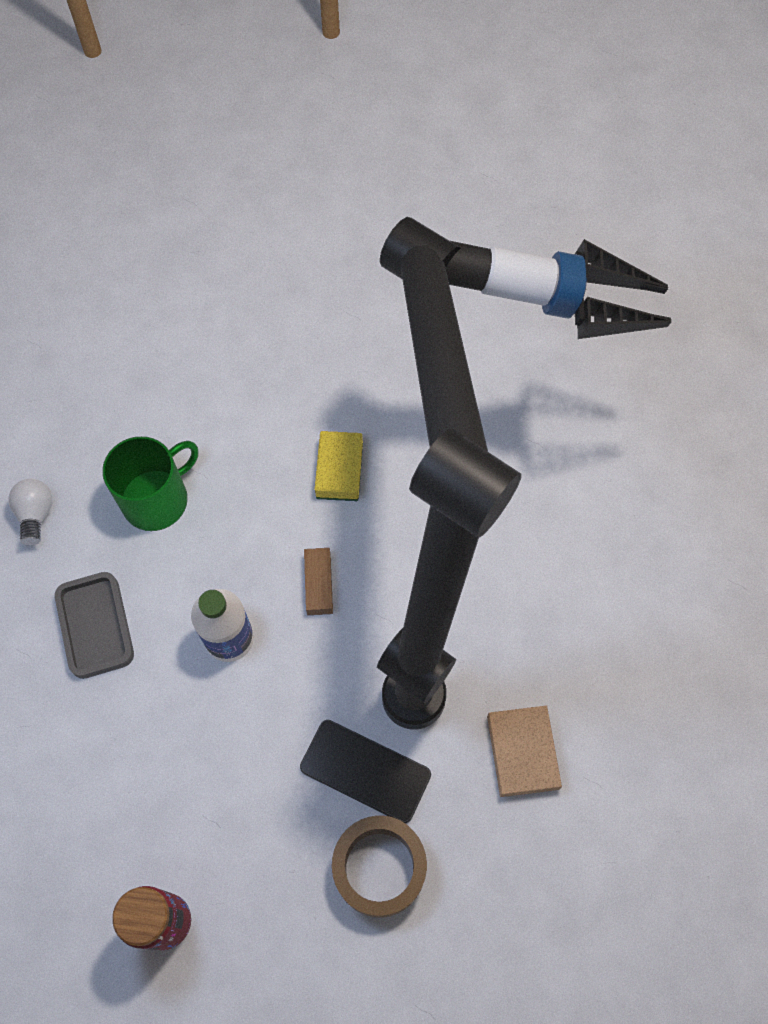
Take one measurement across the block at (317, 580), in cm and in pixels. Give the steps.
Real span ≈ 8.5 cm
Edges: (316, 548), (319, 614)
Span in pixels = √((319 − 316)² + (614 − 548)²) = 66 px
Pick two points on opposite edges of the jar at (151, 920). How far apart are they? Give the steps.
Real span ≈ 6.3 cm
Edges: (151, 886), (151, 949)
Span in pixels = 949 − 886 = 63 px
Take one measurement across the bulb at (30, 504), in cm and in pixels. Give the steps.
Real span ≈ 8.2 cm
Edges: (30, 479), (30, 544)
Span in pixels = 544 − 479 = 65 px
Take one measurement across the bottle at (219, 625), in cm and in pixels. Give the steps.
Real span ≈ 5.9 cm
Edges: (199, 636), (245, 613)
Span in pixels = √((245 − 199)² + (636 − 613)²) = 51 px
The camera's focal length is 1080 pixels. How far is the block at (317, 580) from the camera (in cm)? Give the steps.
Distance = focal length × real span ÷ span in pixels = 1080 × 8.5 ÷ 66 = 139.1 cm
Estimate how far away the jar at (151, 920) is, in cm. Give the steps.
Distance = focal length × real span ÷ span in pixels = 1080 × 6.3 ÷ 63 = 108.0 cm
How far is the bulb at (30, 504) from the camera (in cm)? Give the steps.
Distance = focal length × real span ÷ span in pixels = 1080 × 8.2 ÷ 65 = 136.2 cm
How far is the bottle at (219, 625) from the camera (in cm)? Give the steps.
Distance = focal length × real span ÷ span in pixels = 1080 × 5.9 ÷ 51 = 124.9 cm
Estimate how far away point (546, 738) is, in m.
1.255
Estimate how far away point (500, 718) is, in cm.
126.4
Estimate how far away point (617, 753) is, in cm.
127.1
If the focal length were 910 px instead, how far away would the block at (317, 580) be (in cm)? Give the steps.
Distance = focal length × real span ÷ span in pixels = 910 × 8.5 ÷ 66 = 117.2 cm
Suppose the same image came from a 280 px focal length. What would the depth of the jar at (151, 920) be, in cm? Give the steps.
Distance = focal length × real span ÷ span in pixels = 280 × 6.3 ÷ 63 = 28.0 cm
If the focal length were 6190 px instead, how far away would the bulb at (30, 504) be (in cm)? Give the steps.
Distance = focal length × real span ÷ span in pixels = 6190 × 8.2 ÷ 65 = 780.9 cm
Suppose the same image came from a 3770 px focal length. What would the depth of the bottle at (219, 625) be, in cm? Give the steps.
Distance = focal length × real span ÷ span in pixels = 3770 × 5.9 ÷ 51 = 436.1 cm
